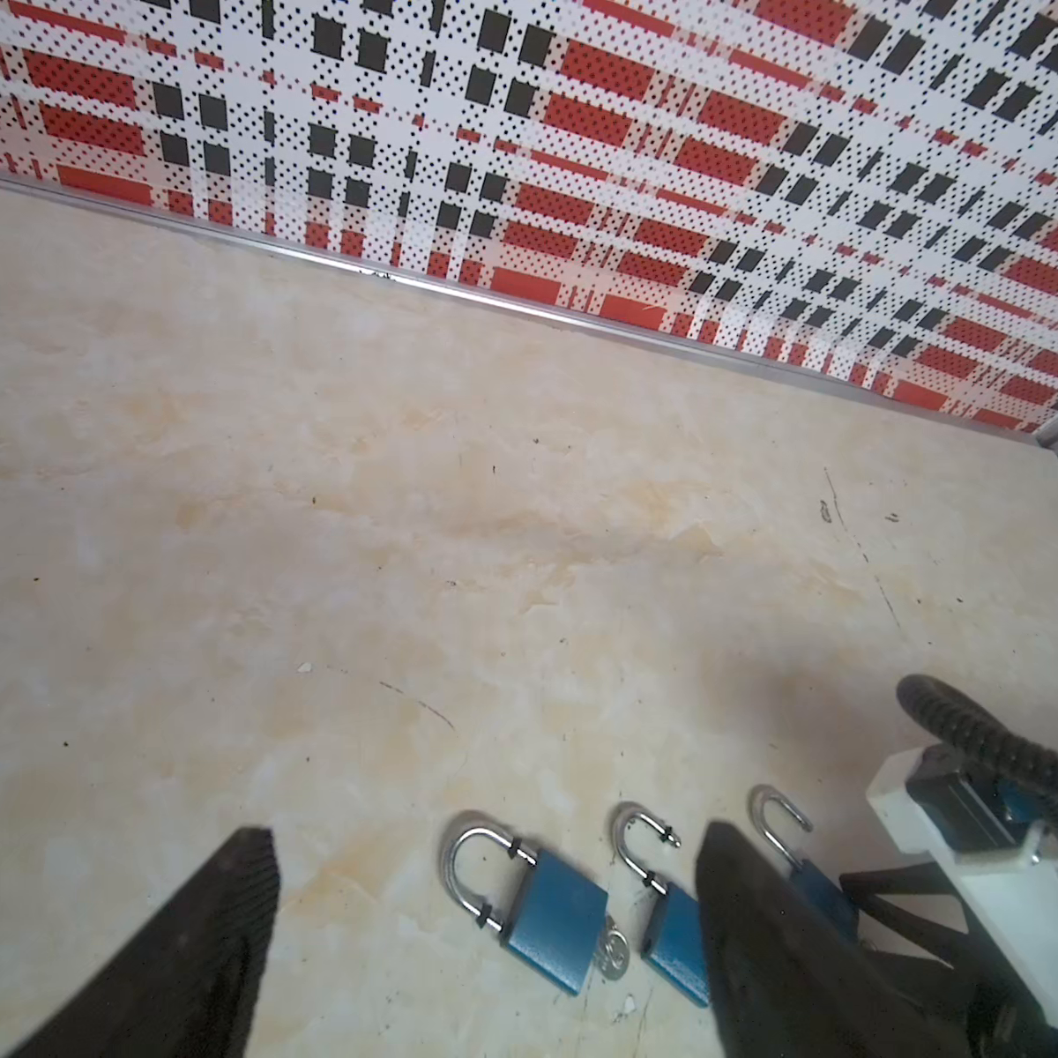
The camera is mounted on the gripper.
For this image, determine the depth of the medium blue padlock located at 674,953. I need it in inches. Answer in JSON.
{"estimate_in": 11}

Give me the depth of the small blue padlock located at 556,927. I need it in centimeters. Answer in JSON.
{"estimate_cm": 28}

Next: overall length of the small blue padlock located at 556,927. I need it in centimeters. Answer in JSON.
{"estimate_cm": 10}

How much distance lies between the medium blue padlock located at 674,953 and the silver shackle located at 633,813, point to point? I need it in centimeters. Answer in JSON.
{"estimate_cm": 6}

